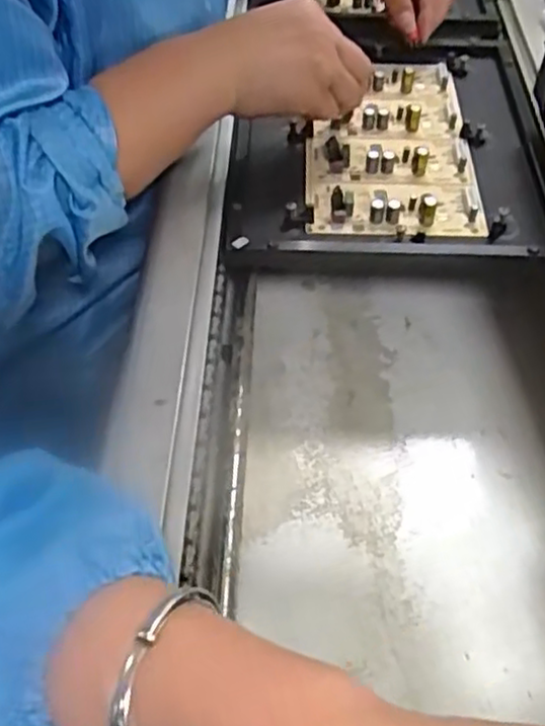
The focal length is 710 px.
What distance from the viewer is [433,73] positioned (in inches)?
24.66

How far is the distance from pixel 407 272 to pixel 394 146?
11.2cm

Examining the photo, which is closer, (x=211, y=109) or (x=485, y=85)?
(x=211, y=109)

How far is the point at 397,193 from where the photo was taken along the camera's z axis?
1.697 feet

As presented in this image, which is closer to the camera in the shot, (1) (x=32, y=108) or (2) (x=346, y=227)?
(1) (x=32, y=108)

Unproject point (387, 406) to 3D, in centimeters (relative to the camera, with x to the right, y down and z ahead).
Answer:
(8.6, 3.2, 53.1)

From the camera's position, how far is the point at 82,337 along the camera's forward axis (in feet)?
2.019

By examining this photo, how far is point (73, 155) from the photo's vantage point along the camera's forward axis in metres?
0.416

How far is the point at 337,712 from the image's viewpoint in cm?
21.1

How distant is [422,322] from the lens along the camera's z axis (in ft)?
1.918

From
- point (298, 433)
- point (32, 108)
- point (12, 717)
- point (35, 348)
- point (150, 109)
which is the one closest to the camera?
point (12, 717)

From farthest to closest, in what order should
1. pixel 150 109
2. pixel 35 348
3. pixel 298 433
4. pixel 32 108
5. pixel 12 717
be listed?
pixel 35 348, pixel 298 433, pixel 150 109, pixel 32 108, pixel 12 717

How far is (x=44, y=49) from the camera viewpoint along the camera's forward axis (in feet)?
1.365

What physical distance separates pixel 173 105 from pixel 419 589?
1.125 ft

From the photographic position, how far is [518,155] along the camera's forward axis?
1.803ft

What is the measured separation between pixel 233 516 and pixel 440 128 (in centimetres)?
35.2

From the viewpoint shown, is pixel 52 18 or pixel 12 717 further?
pixel 52 18

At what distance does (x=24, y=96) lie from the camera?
40.8 centimetres

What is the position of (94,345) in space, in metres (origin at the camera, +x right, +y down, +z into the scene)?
(-0.155, -0.015, 0.622)

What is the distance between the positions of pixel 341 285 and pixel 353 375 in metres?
0.096

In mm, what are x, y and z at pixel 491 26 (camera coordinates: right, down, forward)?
(207, -318, 671)

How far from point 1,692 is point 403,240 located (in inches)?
13.84

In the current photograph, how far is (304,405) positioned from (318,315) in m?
0.091
